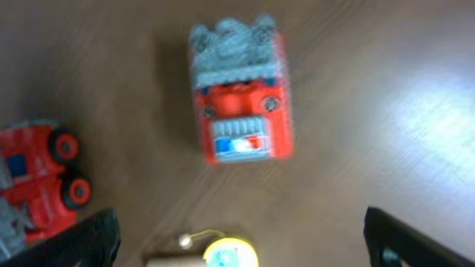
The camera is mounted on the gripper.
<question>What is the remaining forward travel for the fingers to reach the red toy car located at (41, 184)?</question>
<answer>around 8.6 cm</answer>
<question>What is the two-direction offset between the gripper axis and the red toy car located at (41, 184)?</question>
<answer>left: 15.8 cm / down: 4.8 cm</answer>
